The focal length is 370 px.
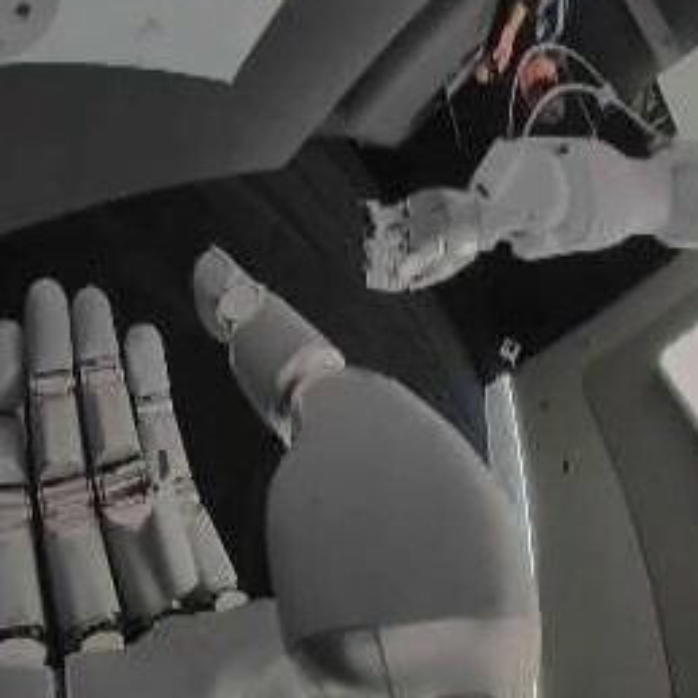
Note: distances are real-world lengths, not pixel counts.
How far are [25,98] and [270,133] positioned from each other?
499 millimetres

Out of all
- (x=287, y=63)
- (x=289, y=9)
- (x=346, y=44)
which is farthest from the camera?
(x=346, y=44)

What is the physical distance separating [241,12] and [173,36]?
82 millimetres

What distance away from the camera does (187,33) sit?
25.7 cm

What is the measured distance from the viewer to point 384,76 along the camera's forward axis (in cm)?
100.8

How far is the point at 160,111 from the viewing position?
0.315 meters

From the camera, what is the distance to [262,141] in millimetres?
622

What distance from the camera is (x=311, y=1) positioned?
1.222ft

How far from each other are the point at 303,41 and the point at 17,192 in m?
0.394

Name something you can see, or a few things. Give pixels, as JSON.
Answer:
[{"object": "disc", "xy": [6, 6]}]

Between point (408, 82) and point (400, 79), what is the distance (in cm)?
11.9

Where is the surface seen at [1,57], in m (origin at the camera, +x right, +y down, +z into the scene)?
(-0.189, -0.151, 0.122)

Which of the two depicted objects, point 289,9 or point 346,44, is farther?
point 346,44

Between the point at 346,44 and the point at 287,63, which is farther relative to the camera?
the point at 346,44

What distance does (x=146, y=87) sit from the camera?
0.269 m

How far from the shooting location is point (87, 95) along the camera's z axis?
0.213 meters

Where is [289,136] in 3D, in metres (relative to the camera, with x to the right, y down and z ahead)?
(-0.107, -0.358, 0.711)

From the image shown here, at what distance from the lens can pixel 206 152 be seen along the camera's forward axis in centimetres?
47.8
